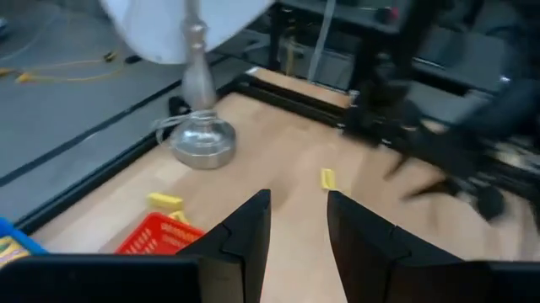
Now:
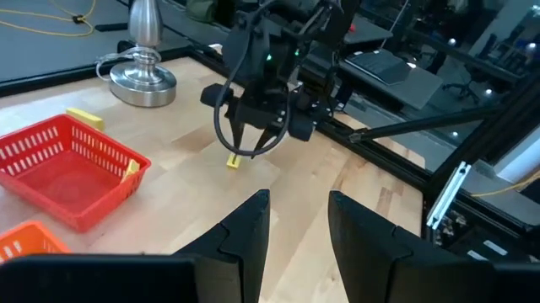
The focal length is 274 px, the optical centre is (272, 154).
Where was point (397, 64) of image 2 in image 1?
[450, 39]
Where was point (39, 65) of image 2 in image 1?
[86, 111]
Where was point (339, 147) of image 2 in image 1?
[418, 163]
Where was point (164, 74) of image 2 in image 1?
[222, 128]
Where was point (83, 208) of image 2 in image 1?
out of view
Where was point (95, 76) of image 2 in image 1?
[157, 144]
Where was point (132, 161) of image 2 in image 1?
hidden
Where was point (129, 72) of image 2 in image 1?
[189, 135]
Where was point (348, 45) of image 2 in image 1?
[396, 35]
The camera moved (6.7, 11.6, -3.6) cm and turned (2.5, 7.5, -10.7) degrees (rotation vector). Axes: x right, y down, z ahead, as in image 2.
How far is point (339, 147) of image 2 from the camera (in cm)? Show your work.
Same point in image 1: (418, 163)
Lens distortion: small
Without the rotation = (418, 163) rotated by (-2.5, -7.5, 10.7) degrees = (370, 196)
Parallax in y = 196 - 147 = 49 px
Pixels from centre = 196 - 154 = 42 px
Depth = (focal length * move down - pixels from centre * move ahead) / parallax = (274 * 11.6 - 42 * (-3.6)) / 49 = (3178.4 - (-151.2)) / 49 = 3329.6 / 49 = 68.0 cm
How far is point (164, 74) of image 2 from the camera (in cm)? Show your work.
Same point in image 1: (222, 128)
Lens distortion: small
Without the rotation = (222, 128) rotated by (-2.5, -7.5, 10.7) degrees = (189, 127)
Parallax in y = 127 - 74 = 53 px
Pixels from centre = 127 - 154 = -27 px
Depth = (focal length * move down - pixels from centre * move ahead) / parallax = (274 * 11.6 - (-27) * (-3.6)) / 53 = (3178.4 - 97.2) / 53 = 3081.2 / 53 = 58.1 cm
